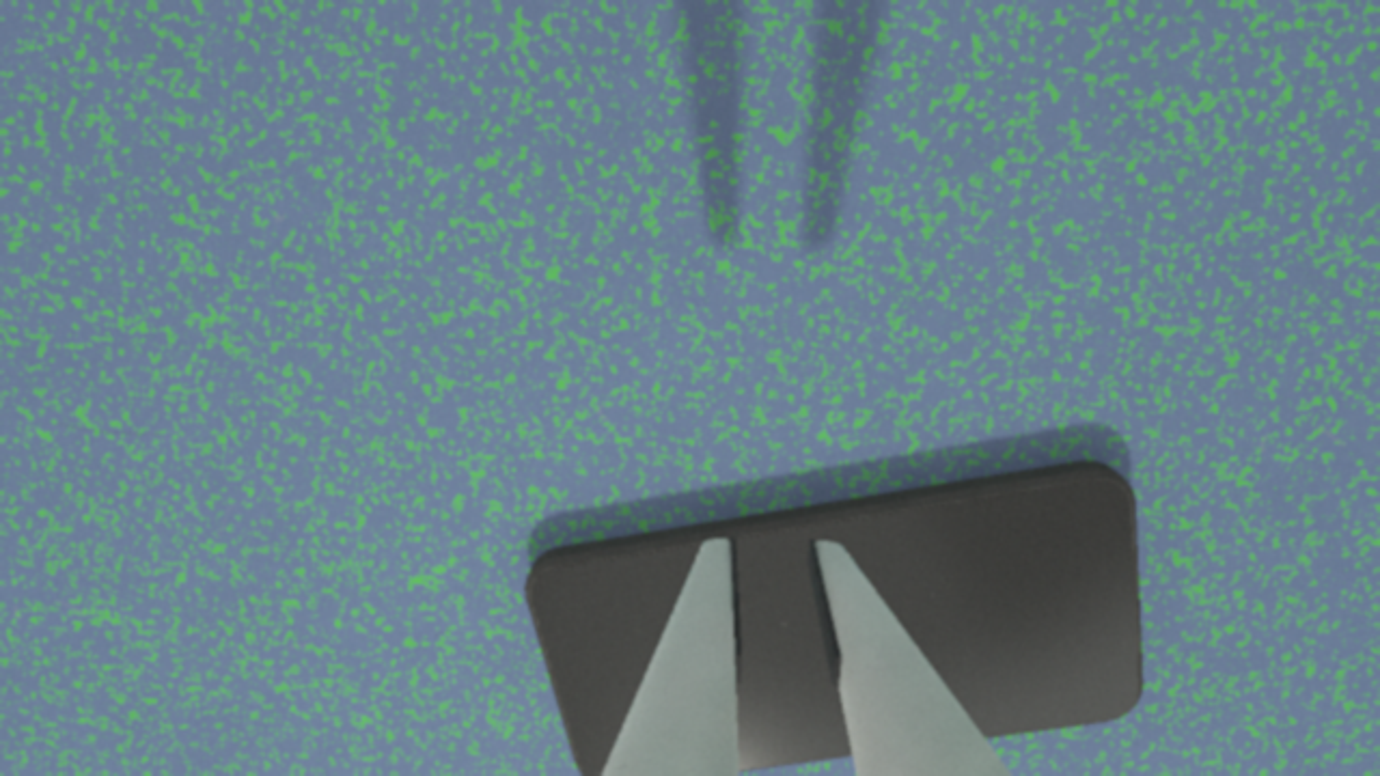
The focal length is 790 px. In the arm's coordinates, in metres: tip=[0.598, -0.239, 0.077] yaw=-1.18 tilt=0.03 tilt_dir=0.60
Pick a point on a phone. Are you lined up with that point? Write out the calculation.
Phone: at (939, 557)
Where the gripper would land: (760, 462)
Error right in the picture: about 0.041 m
Error up in the picture: about -0.019 m
Picture right, in the arm's axes = (cos(yaw), sin(yaw)) = (cos(-1.18), sin(-1.18)) = (0.381, -0.925)
Picture up, in the arm's axes = (-sin(yaw), cos(yaw)) = (0.925, 0.381)
Move = error right * picture right + error up * picture up = 0.041 * (0.381, -0.925) + (-0.019) * (0.925, 0.381) = (-0.002, -0.045) m
Target = tip + move = (0.598, -0.239) + (-0.002, -0.045) = (0.596, -0.284) m
Distance to move = sqrt((-0.002)^2 + (-0.045)^2) = 0.045 m
Lined up (within 0.02 m)? 0.045 >= 0.02, so no
